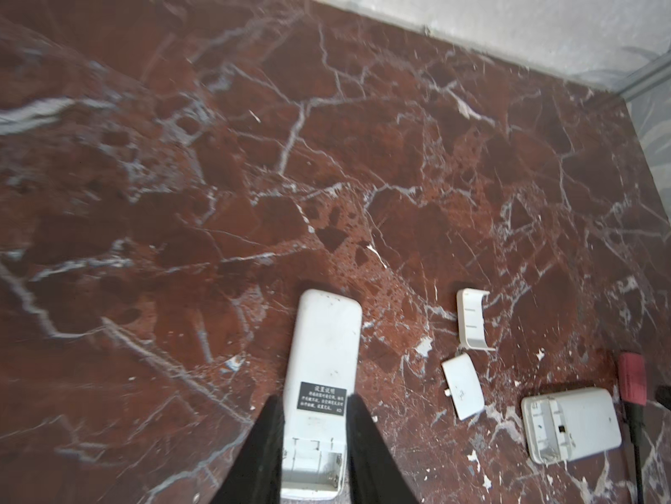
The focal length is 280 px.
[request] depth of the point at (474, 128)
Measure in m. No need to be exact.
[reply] 0.38 metres.
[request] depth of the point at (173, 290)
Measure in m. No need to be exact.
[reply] 0.20 metres.
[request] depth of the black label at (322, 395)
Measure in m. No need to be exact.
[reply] 0.21 metres.
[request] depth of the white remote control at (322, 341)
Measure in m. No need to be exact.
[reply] 0.22 metres.
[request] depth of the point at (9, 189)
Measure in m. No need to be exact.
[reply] 0.17 metres.
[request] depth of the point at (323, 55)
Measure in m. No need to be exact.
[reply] 0.31 metres.
